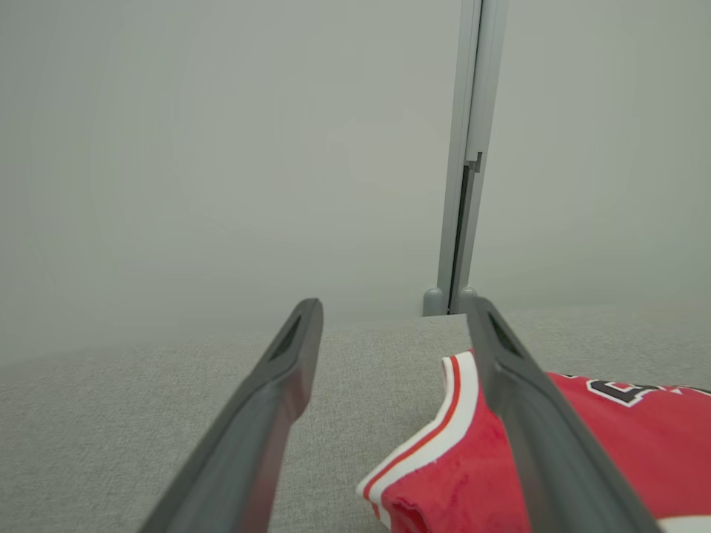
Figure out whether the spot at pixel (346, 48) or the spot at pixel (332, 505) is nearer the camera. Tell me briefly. Pretty sure it's the spot at pixel (332, 505).
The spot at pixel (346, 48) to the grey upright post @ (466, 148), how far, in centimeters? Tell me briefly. Approximately 24.8 centimeters.
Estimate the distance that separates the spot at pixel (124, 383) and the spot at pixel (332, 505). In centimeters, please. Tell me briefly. Around 22.0 centimeters.
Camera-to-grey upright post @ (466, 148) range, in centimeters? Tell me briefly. Estimated at 62.8 centimeters.
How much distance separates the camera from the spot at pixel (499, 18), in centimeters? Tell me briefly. Looks like 54.6 centimeters.
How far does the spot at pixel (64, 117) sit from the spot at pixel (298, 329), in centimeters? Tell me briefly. About 68.0 centimeters apart.
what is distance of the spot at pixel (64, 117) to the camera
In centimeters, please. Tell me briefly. About 57.9 centimeters.
